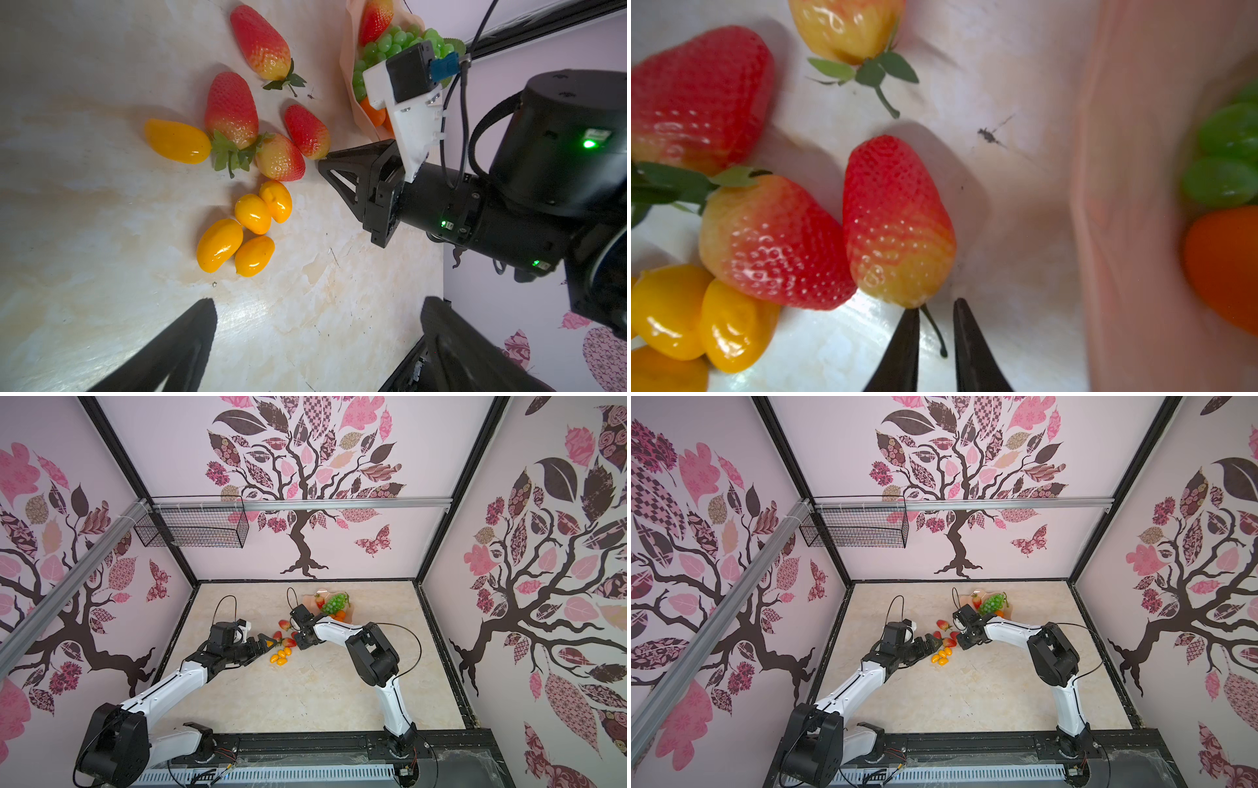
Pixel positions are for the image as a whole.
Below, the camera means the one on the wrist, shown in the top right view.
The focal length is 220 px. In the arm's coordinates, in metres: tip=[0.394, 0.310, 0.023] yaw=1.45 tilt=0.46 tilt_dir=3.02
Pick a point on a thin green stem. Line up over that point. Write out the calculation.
Thin green stem: at (939, 336)
Spot straight below the gripper: (938, 304)
Error right in the image ~ 0.000 m
Error up in the image ~ -0.015 m
Image right, in the arm's axes = (cos(yaw), sin(yaw)) = (cos(1.45), sin(1.45)) = (0.121, 0.993)
Image up, in the arm's axes = (-sin(yaw), cos(yaw)) = (-0.993, 0.121)
Move = error right * image right + error up * image up = 0.000 * (0.121, 0.993) + (-0.015) * (-0.993, 0.121) = (0.015, -0.002) m
New position = tip + move = (0.394, 0.310) + (0.015, -0.002) = (0.409, 0.308) m
Distance to move = sqrt(0.015**2 + (-0.002)**2) = 0.015 m
Lined up before moving (within 0.02 m)? 0.015 < 0.02, so yes
